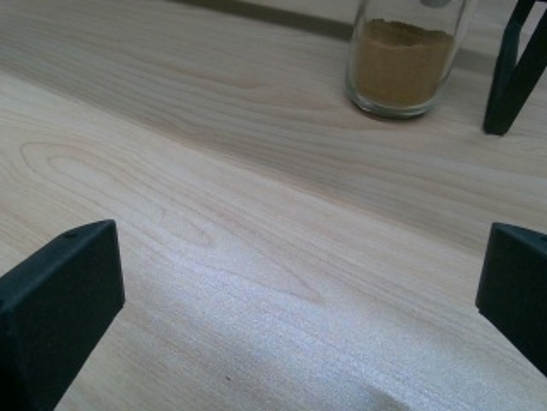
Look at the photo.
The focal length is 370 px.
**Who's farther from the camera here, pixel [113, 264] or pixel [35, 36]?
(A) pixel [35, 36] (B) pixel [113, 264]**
(A) pixel [35, 36]

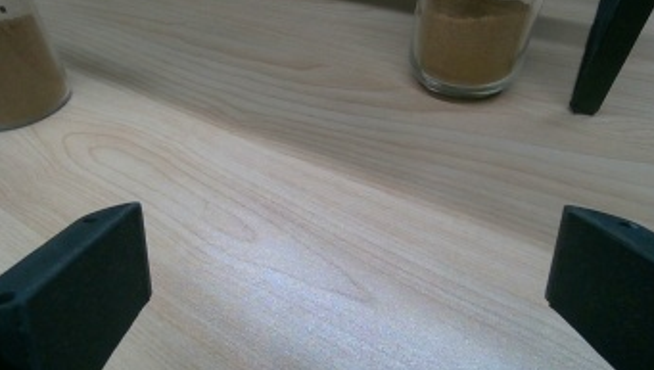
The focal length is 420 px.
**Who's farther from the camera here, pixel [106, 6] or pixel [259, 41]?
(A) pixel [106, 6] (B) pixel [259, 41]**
(A) pixel [106, 6]

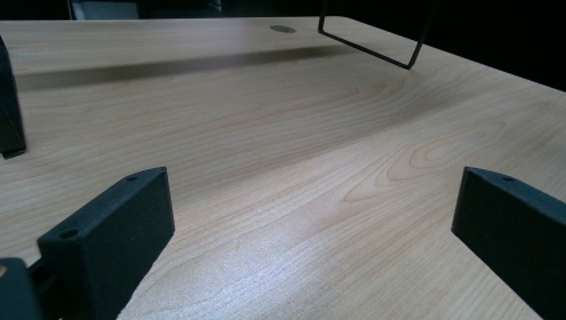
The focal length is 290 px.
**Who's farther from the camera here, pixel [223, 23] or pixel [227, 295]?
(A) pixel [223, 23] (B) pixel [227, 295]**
(A) pixel [223, 23]

